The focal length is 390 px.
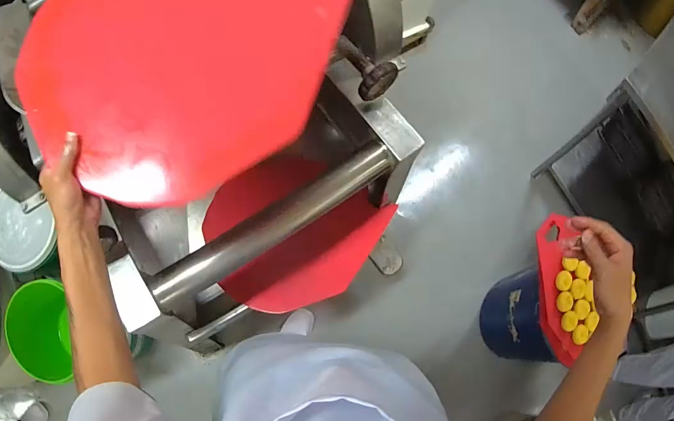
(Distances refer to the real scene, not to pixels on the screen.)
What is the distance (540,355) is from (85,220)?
1454 mm

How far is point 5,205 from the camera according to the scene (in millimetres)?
826

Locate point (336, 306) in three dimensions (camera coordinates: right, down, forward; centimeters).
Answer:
(0.4, 33.9, 134.9)

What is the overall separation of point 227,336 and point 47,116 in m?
1.172

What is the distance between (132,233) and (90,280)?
26.98 inches

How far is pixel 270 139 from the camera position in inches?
18.69

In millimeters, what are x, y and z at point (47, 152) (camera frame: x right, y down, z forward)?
(-362, -60, 388)

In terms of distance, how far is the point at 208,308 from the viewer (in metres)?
1.004

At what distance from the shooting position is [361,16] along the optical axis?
2.449 feet

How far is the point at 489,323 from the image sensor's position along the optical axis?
4.515 ft

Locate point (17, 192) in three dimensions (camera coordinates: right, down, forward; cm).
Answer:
(-61.6, -0.8, 57.3)

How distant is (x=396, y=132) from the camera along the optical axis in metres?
0.818

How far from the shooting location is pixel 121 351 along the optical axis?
0.392 m

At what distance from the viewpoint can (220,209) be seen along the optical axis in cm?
105.2

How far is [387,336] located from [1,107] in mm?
1191

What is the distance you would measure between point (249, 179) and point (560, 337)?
1.035 m

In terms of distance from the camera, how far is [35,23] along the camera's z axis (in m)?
0.419

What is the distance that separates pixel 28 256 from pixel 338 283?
83.3cm
